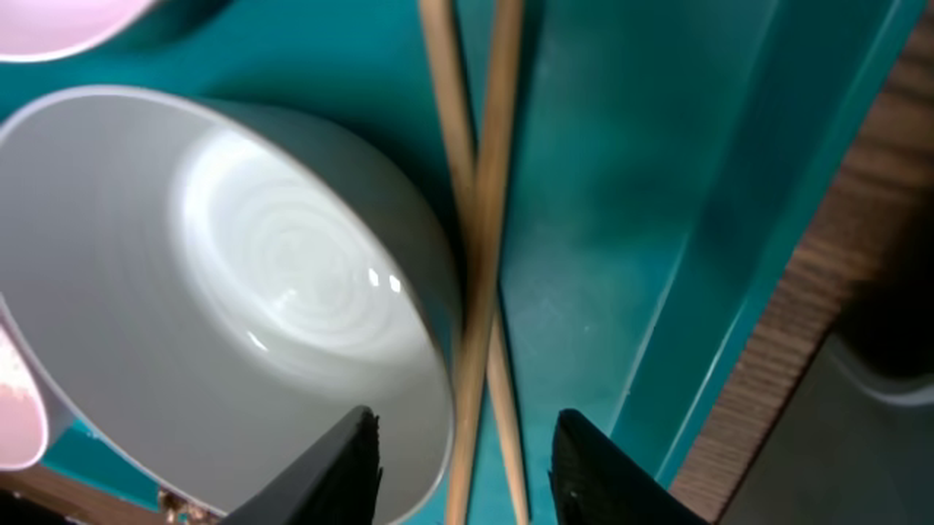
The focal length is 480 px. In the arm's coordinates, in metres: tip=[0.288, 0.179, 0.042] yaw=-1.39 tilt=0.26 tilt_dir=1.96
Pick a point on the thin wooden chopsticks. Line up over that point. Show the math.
Thin wooden chopsticks: pixel (489, 175)
Going straight down, the gripper lands at: (501, 319)
Offset right in the image ≈ -0.004 m
Offset up in the image ≈ 0.040 m
Image right, in the arm's axes = (cos(yaw), sin(yaw)) = (cos(-1.39), sin(-1.39)) = (0.180, -0.984)
Image up, in the arm's axes = (-sin(yaw), cos(yaw)) = (0.984, 0.180)
Move = offset right × image right + offset up × image up = -0.004 × (0.180, -0.984) + 0.040 × (0.984, 0.180) = (0.039, 0.011) m
Goal = tip + move = (0.288, 0.179) + (0.039, 0.011) = (0.327, 0.190) m
Distance to move = √(0.039² + 0.011²) = 0.041 m
Lined up to begin with (within 0.02 m)? 0.041 ≥ 0.02, so no
